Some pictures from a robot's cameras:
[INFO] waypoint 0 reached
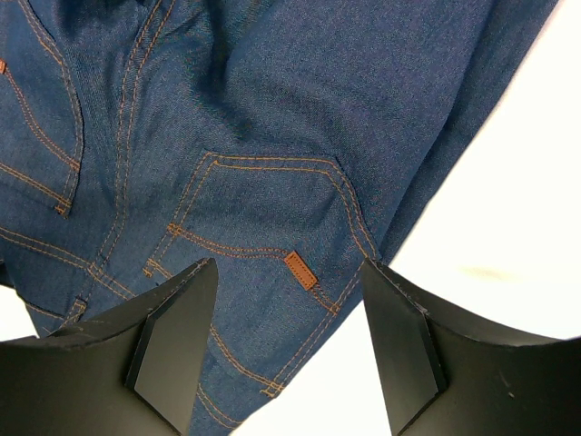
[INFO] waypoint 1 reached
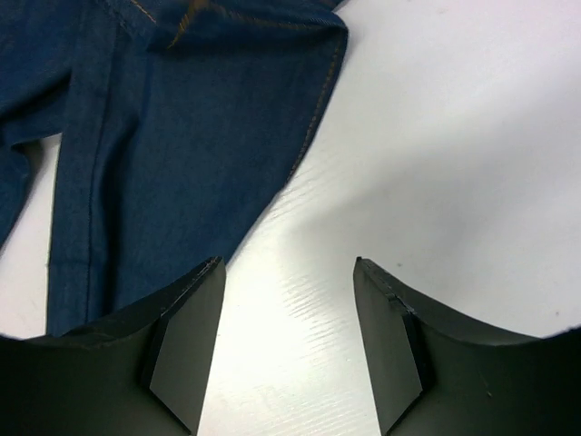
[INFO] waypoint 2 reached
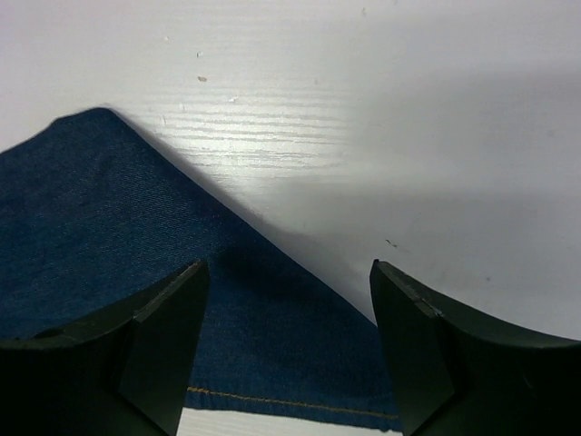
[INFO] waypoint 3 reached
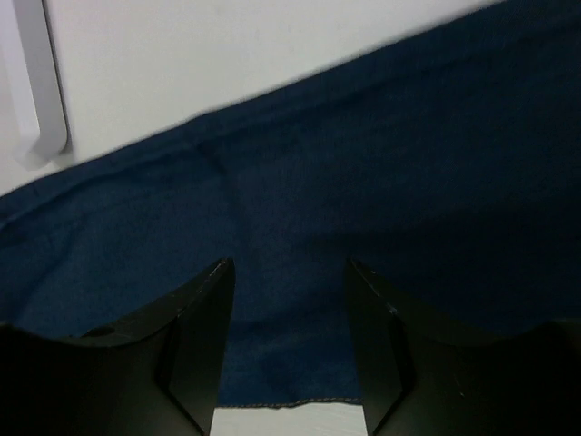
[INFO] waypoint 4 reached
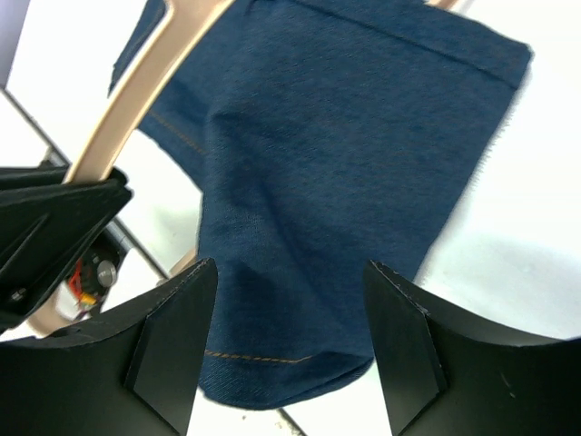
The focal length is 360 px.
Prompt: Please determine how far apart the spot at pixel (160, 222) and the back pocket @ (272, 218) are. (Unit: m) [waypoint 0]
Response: About 0.097 m.

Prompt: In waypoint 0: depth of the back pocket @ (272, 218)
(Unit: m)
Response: About 0.259 m.

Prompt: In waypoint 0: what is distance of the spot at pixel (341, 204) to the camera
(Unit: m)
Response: About 0.243 m.

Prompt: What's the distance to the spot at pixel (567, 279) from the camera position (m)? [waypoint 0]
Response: About 0.208 m.

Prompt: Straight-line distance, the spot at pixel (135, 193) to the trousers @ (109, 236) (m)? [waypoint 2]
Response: About 0.030 m.

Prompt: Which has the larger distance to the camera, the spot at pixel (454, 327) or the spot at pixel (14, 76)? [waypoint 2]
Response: The spot at pixel (14, 76).

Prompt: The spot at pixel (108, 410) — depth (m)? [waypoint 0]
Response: About 0.066 m.

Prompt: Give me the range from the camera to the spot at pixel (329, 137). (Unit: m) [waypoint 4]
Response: About 0.235 m.

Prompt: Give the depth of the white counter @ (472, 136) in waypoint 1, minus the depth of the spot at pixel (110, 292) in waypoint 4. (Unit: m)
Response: -0.192 m.

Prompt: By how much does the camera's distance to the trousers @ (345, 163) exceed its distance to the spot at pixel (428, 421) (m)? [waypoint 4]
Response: About 0.154 m.

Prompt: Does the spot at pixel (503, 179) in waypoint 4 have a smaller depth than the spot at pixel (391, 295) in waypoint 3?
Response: No.

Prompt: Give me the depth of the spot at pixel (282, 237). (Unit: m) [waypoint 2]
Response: About 0.181 m.

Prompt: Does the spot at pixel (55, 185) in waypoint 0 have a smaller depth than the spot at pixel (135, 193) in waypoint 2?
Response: No.

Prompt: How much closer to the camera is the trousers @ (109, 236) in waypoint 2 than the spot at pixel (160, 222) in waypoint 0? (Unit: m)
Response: 0.096 m.

